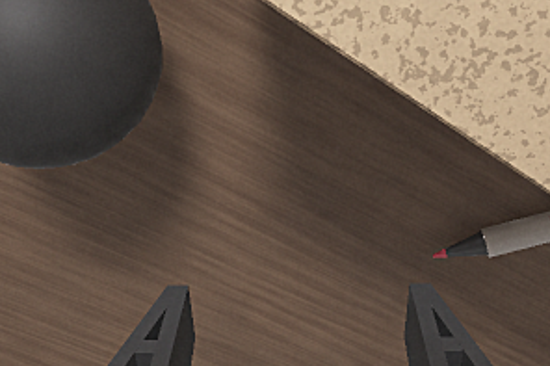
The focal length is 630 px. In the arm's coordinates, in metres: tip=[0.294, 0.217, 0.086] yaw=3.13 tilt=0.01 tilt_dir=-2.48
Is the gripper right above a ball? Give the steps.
Ball: at (32, 47)
Where the gripper would land: (296, 166)
Error right in the picture ~ -0.050 m
Error up in the picture ~ 0.058 m
Picture right, in the arm's axes = (cos(yaw), sin(yaw)) = (cos(3.13), sin(3.13)) = (-1.000, 0.012)
Picture up, in the arm's axes = (-sin(yaw), cos(yaw)) = (-0.012, -1.000)
Move = error right * picture right + error up * picture up = -0.050 * (-1.000, 0.012) + 0.058 * (-0.012, -1.000) = (0.049, -0.059) m
Target = tip + move = (0.294, 0.217) + (0.049, -0.059) = (0.343, 0.158) m
Length of the move = sqrt(0.049**2 + (-0.059)**2) = 0.077 m
Lined up (within 0.02 m)? 0.077 >= 0.02, so no
